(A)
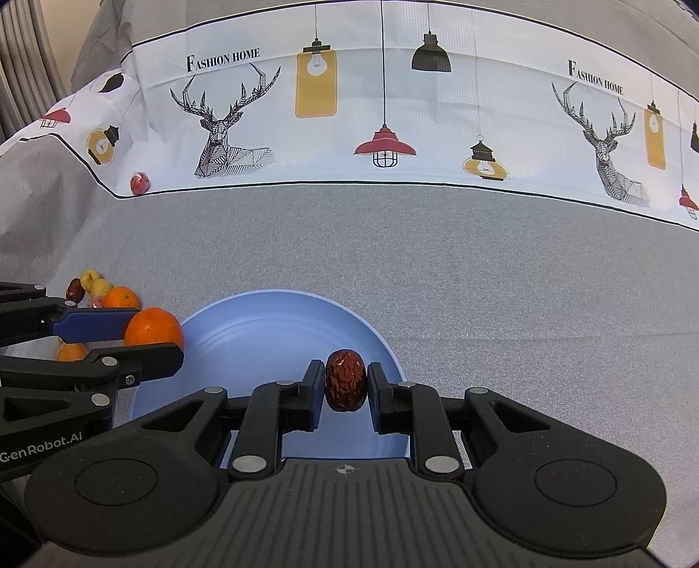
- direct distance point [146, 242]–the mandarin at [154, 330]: 249 millimetres
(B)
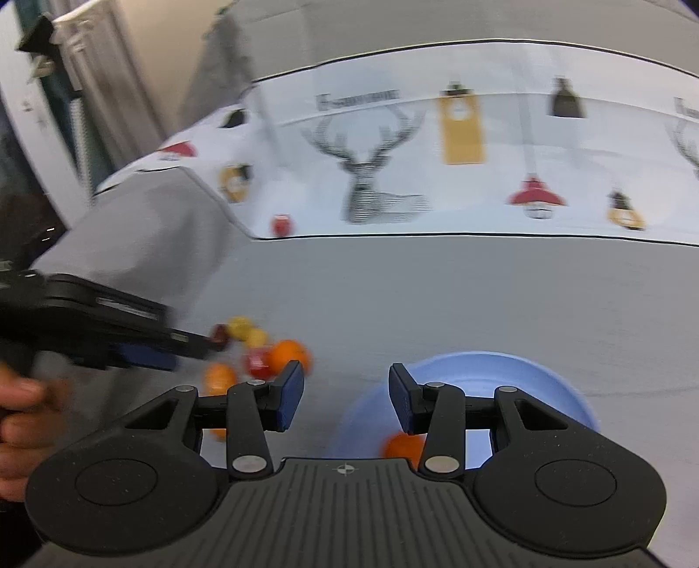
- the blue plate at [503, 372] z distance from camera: 229 millimetres
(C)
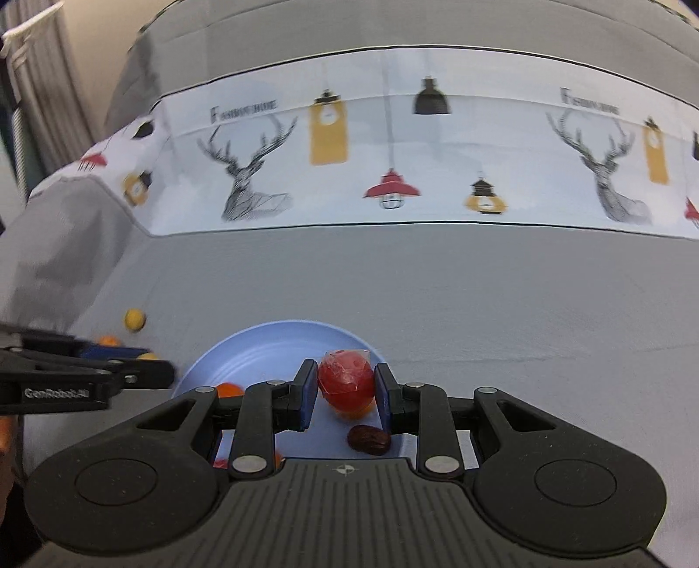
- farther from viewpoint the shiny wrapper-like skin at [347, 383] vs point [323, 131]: point [323, 131]
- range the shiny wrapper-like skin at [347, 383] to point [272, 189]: 444 millimetres
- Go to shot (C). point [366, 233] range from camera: 419 millimetres
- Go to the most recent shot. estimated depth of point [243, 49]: 444 millimetres
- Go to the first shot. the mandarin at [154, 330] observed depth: 152 millimetres
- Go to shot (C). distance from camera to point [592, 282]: 305 millimetres
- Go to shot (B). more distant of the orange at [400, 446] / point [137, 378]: point [137, 378]
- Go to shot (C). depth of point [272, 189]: 511 millimetres
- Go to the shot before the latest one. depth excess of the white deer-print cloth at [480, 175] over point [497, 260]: 74 millimetres
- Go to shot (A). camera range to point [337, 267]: 303 millimetres
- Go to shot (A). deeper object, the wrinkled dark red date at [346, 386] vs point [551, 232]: point [551, 232]
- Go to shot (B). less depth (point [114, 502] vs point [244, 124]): point [114, 502]
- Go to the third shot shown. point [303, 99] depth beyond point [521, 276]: 148 millimetres
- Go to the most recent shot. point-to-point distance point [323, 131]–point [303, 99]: 71 millimetres
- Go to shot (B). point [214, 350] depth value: 343 millimetres
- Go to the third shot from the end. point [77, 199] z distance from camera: 343 millimetres
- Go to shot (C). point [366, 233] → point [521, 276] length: 200 millimetres
